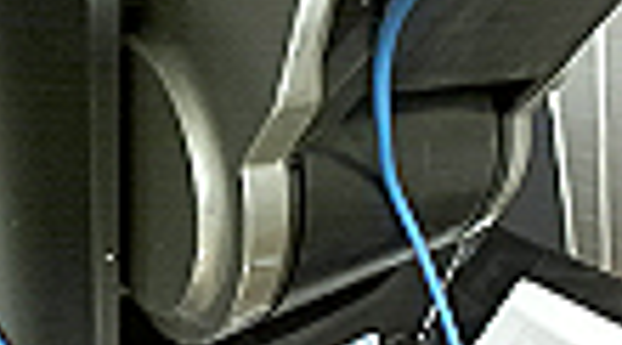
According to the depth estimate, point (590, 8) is 18.2 cm from the camera.
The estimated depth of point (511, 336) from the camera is 83.2 cm.
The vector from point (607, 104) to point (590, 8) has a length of 122.8 cm.
